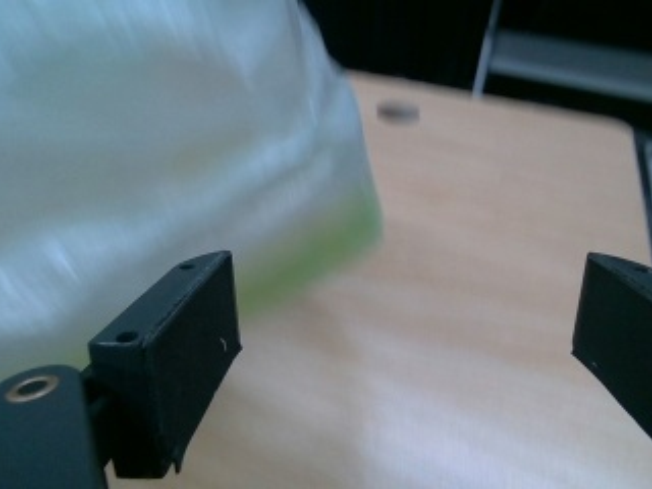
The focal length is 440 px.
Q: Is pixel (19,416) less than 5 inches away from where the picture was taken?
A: Yes
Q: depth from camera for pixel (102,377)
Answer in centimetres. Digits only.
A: 6.5
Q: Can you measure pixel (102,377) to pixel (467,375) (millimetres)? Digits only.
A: 209
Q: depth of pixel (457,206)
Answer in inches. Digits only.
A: 13.9
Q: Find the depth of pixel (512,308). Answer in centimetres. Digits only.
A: 27.0
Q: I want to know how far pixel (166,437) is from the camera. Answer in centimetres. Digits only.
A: 6.8
